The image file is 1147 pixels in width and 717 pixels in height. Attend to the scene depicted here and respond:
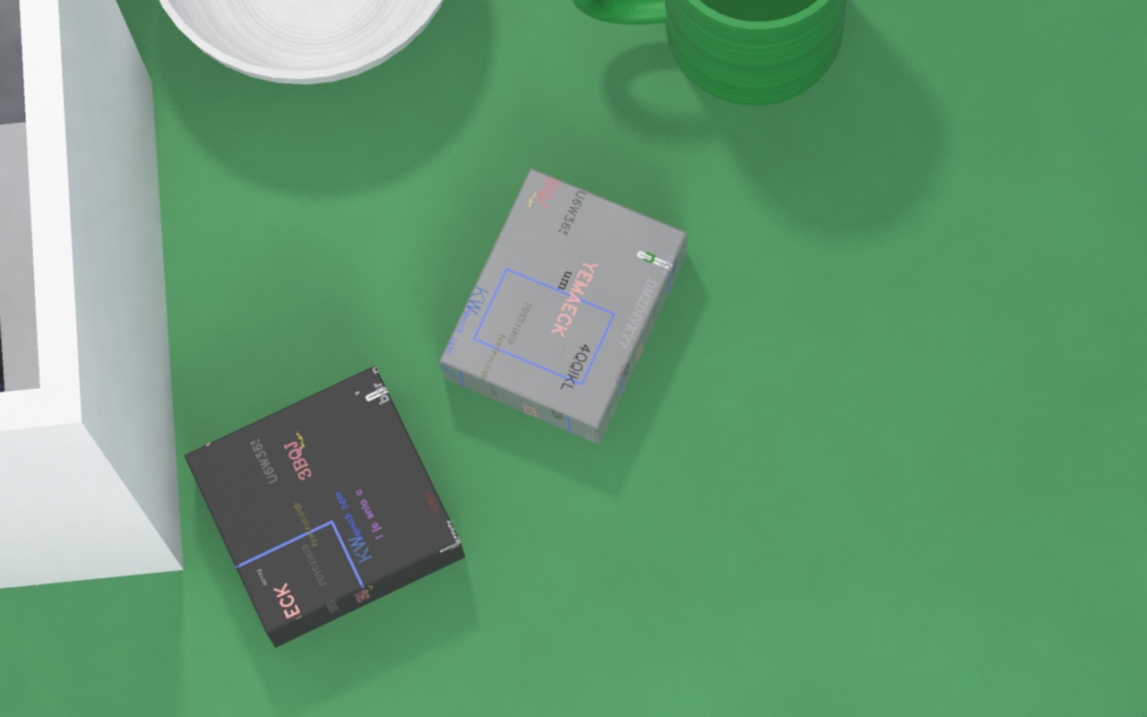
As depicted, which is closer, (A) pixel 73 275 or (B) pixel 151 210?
(A) pixel 73 275

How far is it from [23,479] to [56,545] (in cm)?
9.7

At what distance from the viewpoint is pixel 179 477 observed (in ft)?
4.219

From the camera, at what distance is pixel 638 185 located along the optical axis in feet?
4.305

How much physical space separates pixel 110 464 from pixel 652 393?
253mm

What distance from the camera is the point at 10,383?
129.6 cm

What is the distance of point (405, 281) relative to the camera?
1305 millimetres

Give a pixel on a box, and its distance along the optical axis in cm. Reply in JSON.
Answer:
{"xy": [324, 506], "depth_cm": 125.0}

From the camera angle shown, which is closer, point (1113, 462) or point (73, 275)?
point (73, 275)

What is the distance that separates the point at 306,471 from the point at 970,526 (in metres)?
0.253

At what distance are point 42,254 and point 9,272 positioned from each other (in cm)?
23.3

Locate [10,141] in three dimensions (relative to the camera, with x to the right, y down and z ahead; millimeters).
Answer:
(-224, -86, 1323)

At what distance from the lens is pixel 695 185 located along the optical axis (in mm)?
1311

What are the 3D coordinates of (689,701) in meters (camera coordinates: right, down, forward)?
(0.044, 0.129, 1.255)

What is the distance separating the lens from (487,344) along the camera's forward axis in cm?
126.9

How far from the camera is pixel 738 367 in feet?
4.233

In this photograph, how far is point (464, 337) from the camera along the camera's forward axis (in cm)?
127.0
